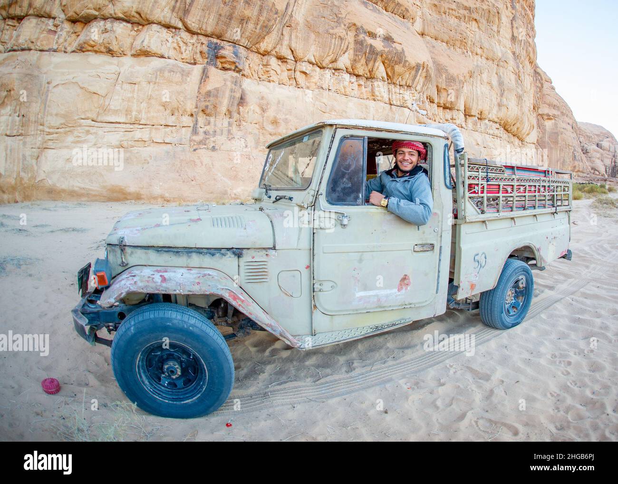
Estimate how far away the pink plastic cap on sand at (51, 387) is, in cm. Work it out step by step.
Endpoints: (41, 385), (60, 385)
Physical size ≈ 14.9 cm
Size in the image = 60 - 41 = 19 px
Focal length ≈ 350 px
Depth = focal length · physical size / size in the image = 350 · 14.9 / 19 = 274.5 cm
